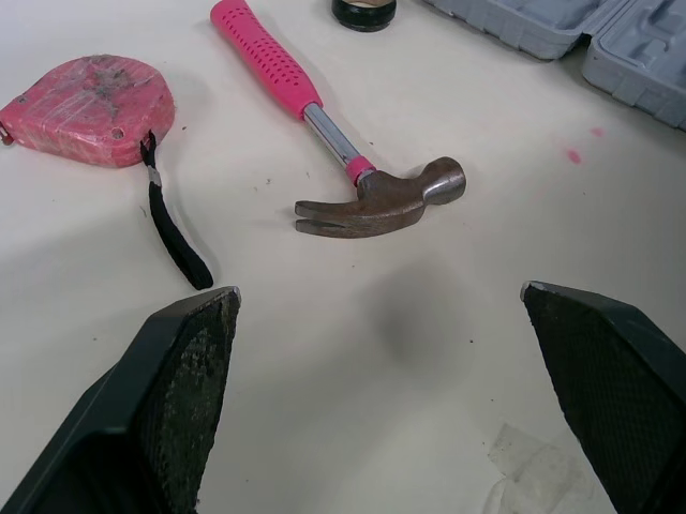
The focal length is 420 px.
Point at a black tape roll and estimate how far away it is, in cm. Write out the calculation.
Pixel: (372, 18)
Endpoints: (334, 16), (393, 16)
Size in the image = 393 - 334 = 59 px
Physical size ~ 3.3 cm
Distance from the camera = focal length * physical size / size in the image = 420 * 3.3 / 59 = 23.5 cm
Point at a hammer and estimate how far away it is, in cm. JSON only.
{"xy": [391, 202], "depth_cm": 15.5}
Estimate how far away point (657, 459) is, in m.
0.061
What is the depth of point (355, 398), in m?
0.129
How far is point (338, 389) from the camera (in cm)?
13.0
